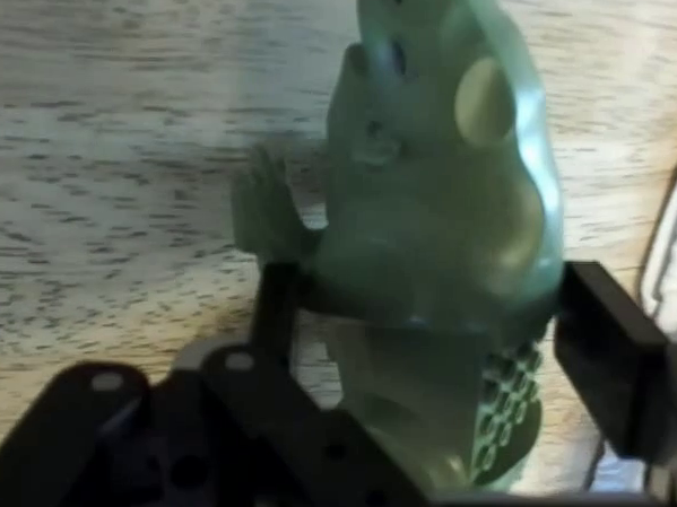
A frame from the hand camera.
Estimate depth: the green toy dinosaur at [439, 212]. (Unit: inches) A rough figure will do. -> Roughly 6 inches.
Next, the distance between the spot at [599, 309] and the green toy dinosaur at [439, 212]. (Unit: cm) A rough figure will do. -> Roughly 3 centimetres.
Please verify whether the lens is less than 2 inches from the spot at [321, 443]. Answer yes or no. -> No.
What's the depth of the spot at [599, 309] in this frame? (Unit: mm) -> Roughly 150 millimetres.
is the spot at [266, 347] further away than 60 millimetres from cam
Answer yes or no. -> Yes.
